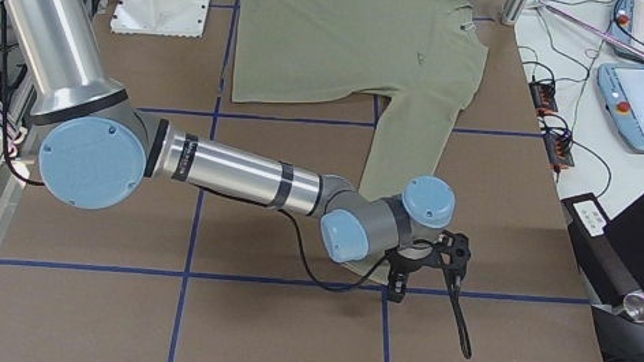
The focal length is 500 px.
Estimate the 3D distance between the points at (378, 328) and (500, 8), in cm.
97.3
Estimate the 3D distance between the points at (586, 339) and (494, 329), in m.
0.17
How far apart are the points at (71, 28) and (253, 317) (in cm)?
64.2
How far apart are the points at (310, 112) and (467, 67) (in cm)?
44.8
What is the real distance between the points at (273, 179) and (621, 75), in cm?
118.8
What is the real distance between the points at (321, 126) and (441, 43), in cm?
44.6
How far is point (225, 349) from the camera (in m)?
0.94
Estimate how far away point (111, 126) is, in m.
0.59
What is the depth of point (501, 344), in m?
0.95
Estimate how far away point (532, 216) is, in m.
1.10
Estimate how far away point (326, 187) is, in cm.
84.4
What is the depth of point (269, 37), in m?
1.41
